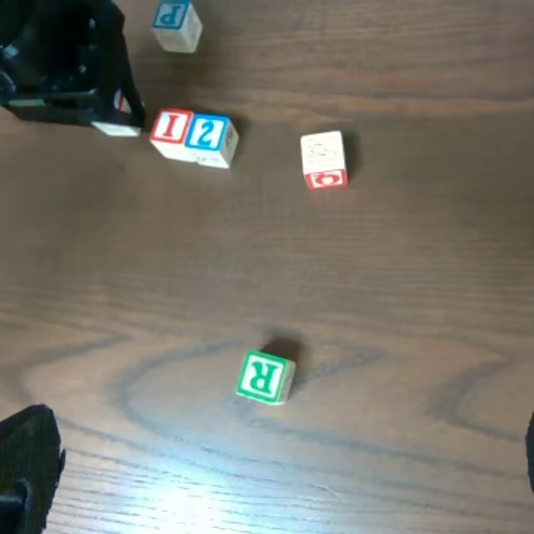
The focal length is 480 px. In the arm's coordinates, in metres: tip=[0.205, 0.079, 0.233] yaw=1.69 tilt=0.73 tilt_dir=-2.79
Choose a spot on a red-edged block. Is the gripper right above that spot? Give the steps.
Red-edged block: pixel (174, 120)
Spot straight below the gripper: (358, 414)
Gap right in the picture ≈ -0.134 m
Gap up in the picture ≈ 0.218 m
Picture right, in the arm's axes = (cos(yaw), sin(yaw)) = (cos(1.69), sin(1.69)) = (-0.119, 0.993)
Picture up, in the arm's axes = (-sin(yaw), cos(yaw)) = (-0.993, -0.119)
Move = gap right × picture right + gap up × picture up = -0.134 × (-0.119, 0.993) + 0.218 × (-0.993, -0.119) = (-0.201, -0.159) m
Goal = tip + move = (0.205, 0.079) + (-0.201, -0.159) = (0.004, -0.080) m
Length of the move = √((-0.201)² + (-0.159)²) = 0.256 m
Lined up (within 0.02 m)? 0.256 ≥ 0.02, so no
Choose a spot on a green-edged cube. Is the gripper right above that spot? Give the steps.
Green-edged cube: pixel (266, 376)
Spot straight below the gripper: (358, 414)
Gap right in the picture ≈ -0.058 m
Gap up in the picture ≈ 0.024 m
Picture right, in the arm's axes = (cos(yaw), sin(yaw)) = (cos(1.69), sin(1.69)) = (-0.119, 0.993)
Picture up, in the arm's axes = (-sin(yaw), cos(yaw)) = (-0.993, -0.119)
Move = gap right × picture right + gap up × picture up = -0.058 × (-0.119, 0.993) + 0.024 × (-0.993, -0.119) = (-0.017, -0.060) m
Goal = tip + move = (0.205, 0.079) + (-0.017, -0.060) = (0.188, 0.019) m
Length of the move = √((-0.017)² + (-0.060)²) = 0.062 m
Lined up (within 0.02 m)? 0.062 ≥ 0.02, so no
